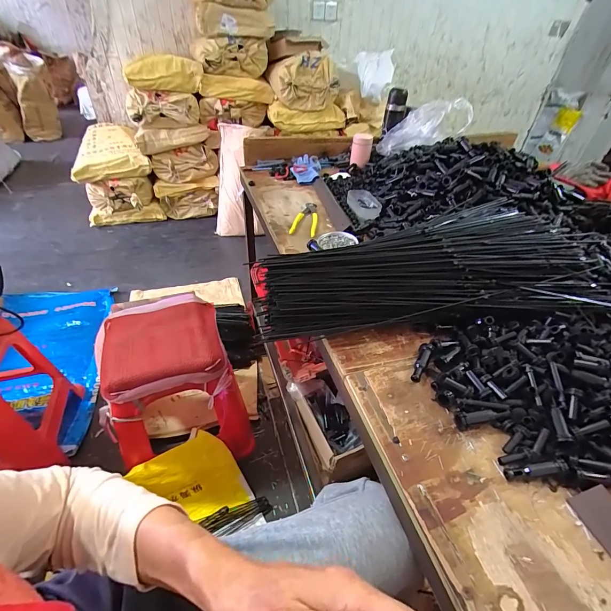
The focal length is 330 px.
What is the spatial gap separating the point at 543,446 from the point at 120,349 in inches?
33.92

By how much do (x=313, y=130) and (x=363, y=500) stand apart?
2027 mm

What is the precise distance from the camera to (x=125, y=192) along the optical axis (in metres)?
2.036

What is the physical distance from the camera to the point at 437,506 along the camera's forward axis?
359 millimetres

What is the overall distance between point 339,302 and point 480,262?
0.813ft

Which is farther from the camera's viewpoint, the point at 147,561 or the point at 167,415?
the point at 167,415

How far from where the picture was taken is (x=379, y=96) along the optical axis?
188.0cm

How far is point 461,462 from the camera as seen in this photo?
0.395 metres

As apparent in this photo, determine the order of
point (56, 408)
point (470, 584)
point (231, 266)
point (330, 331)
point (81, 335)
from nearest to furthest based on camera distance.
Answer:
1. point (470, 584)
2. point (330, 331)
3. point (56, 408)
4. point (81, 335)
5. point (231, 266)

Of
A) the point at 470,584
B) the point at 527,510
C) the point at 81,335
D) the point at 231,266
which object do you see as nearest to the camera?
the point at 470,584

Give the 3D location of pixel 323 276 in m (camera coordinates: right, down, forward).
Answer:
(0.028, -0.045, 0.527)

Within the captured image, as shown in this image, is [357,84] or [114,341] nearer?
[114,341]

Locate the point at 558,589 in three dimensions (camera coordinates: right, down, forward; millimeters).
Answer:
(236, 265, 310)

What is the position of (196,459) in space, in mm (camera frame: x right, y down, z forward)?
(-322, 457, 986)

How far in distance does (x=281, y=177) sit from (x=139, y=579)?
98.2 centimetres

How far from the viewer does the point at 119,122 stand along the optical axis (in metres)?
2.044

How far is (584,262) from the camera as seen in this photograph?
1.786ft

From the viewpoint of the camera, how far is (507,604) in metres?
0.300

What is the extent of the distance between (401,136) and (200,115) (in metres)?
1.408

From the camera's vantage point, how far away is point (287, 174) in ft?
3.401

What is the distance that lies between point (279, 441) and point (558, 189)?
3.623ft

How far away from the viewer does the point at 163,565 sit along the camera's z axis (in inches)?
9.95
